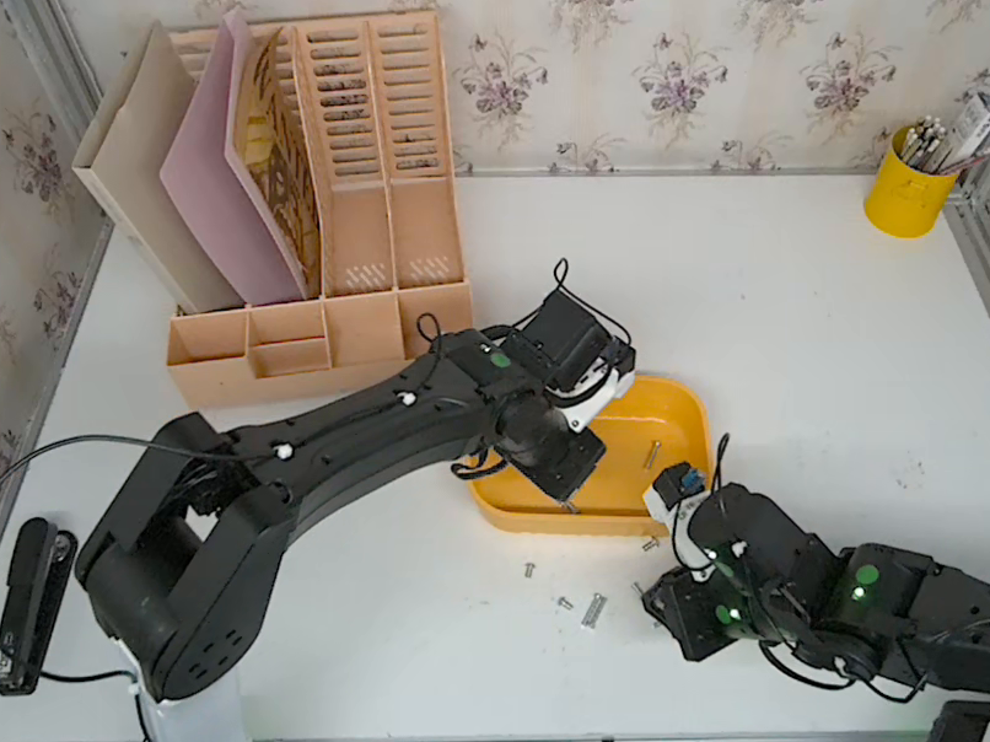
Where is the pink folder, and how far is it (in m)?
(230, 229), 0.951 m
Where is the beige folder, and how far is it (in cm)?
(127, 152), 84.8 cm
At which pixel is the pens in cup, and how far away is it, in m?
(951, 150), 1.092 m
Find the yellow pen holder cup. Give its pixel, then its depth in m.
(905, 198), 1.115 m
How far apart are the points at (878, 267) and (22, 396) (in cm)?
105.8
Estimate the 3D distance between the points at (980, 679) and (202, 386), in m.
0.754
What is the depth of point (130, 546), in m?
0.483
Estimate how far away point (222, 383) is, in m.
0.959
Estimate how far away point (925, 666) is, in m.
0.564
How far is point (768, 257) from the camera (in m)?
1.153
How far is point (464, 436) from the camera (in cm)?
60.5
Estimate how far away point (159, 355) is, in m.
0.939
